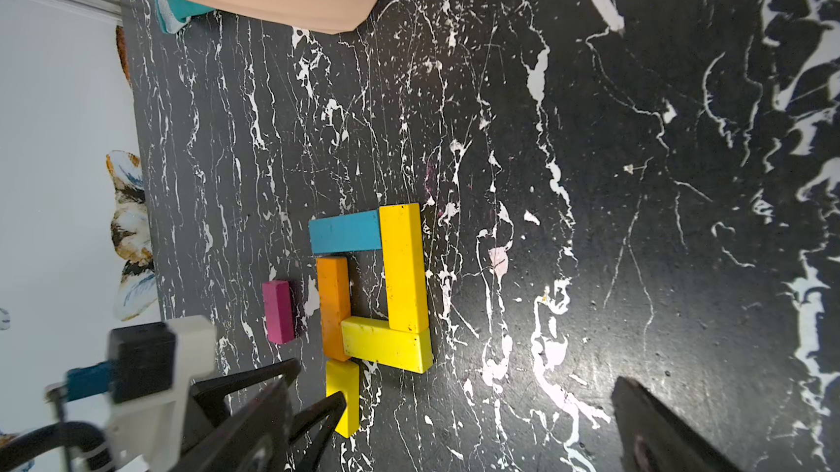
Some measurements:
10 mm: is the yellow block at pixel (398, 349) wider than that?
yep
